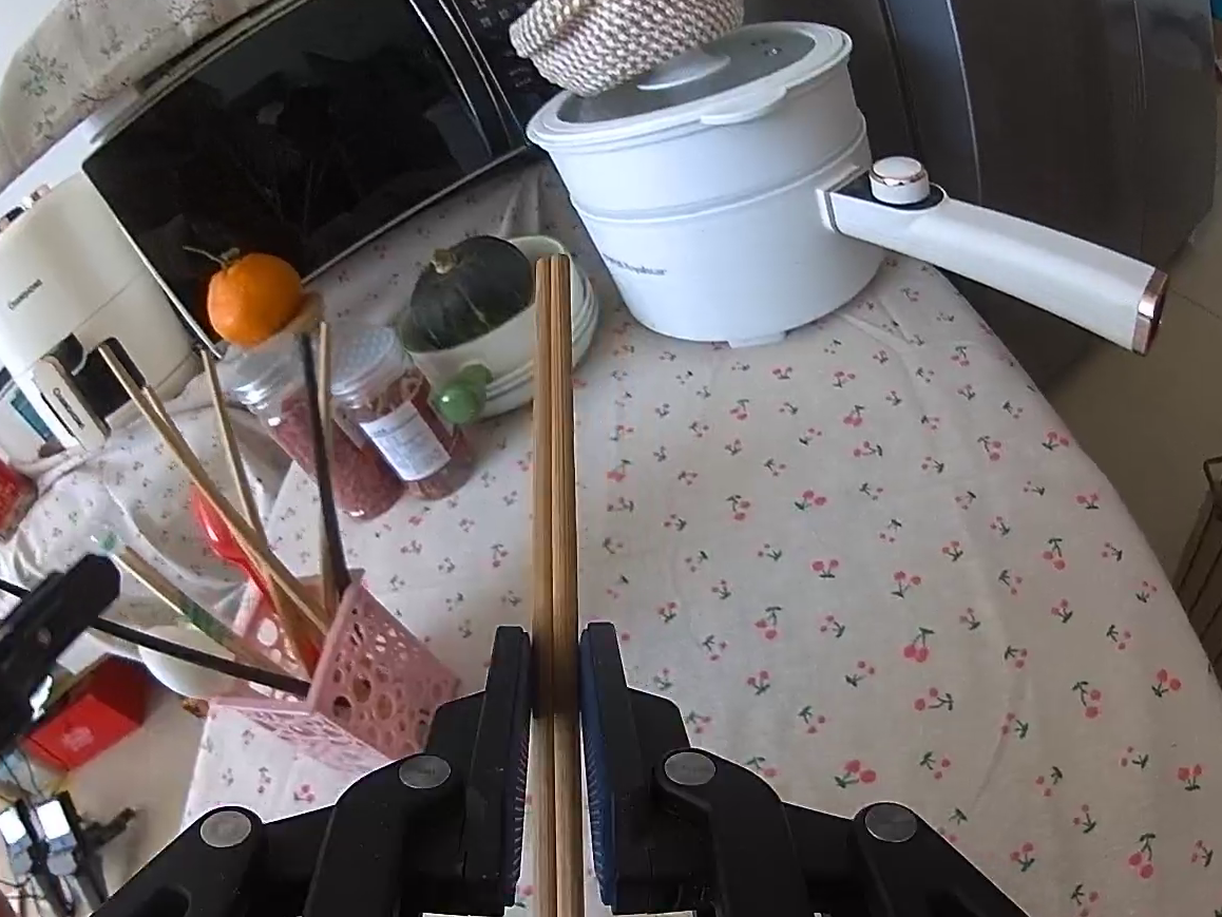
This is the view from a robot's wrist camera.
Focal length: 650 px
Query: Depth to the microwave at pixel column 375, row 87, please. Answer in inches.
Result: 19.6 inches.
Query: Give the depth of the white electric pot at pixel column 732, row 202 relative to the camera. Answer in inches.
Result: 13.7 inches.
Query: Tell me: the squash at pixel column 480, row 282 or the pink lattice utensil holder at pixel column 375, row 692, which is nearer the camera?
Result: The pink lattice utensil holder.
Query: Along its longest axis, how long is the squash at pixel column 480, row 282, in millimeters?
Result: 107 millimeters.
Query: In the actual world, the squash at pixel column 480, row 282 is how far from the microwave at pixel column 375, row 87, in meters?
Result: 0.243 meters.
